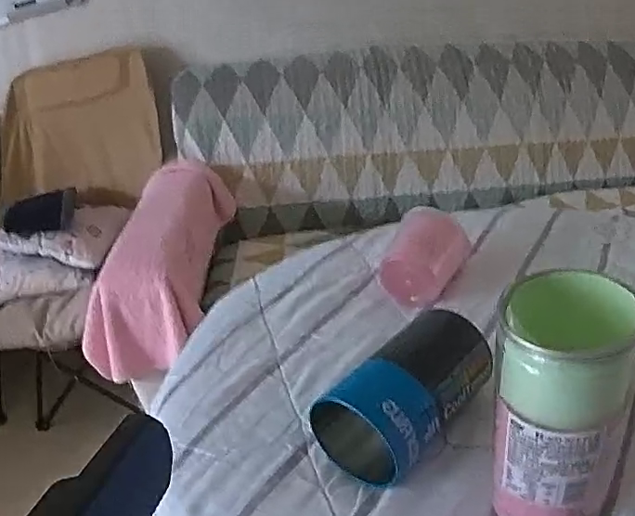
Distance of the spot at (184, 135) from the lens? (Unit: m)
Estimated at 1.43 meters.
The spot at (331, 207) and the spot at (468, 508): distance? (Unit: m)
That's roughly 1.22 meters.
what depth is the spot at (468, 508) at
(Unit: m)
It's 0.29 meters away.
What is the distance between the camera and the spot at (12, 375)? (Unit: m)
Roughly 1.64 meters from the viewpoint.
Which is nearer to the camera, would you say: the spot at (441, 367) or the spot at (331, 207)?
The spot at (441, 367) is closest.
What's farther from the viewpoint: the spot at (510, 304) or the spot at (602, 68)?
The spot at (602, 68), it's more distant.
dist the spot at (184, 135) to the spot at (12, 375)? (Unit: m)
0.96 meters
